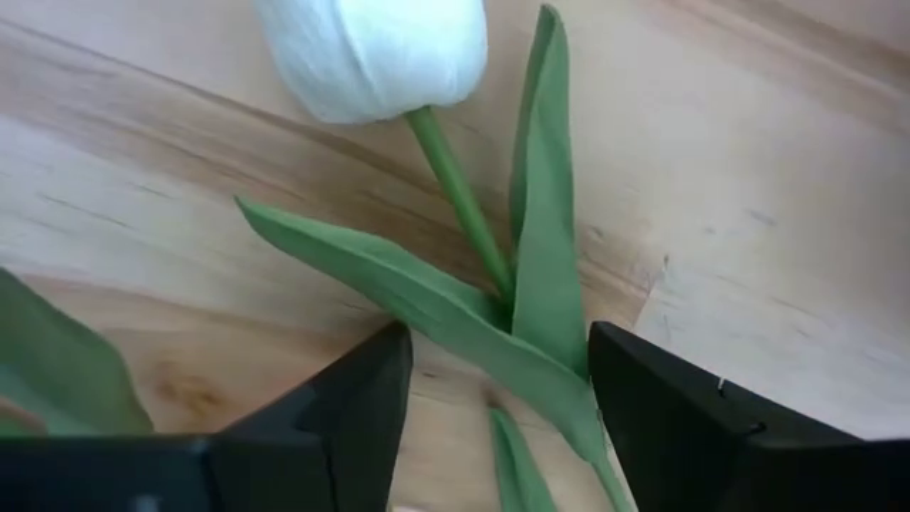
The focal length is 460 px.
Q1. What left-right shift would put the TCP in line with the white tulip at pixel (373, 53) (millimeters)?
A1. left: 24

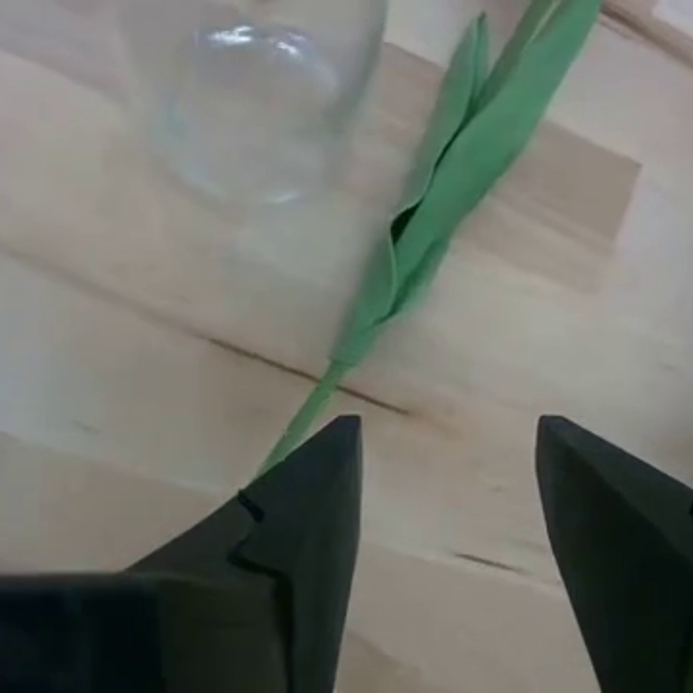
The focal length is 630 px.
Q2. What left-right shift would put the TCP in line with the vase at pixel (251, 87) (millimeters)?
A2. left: 51

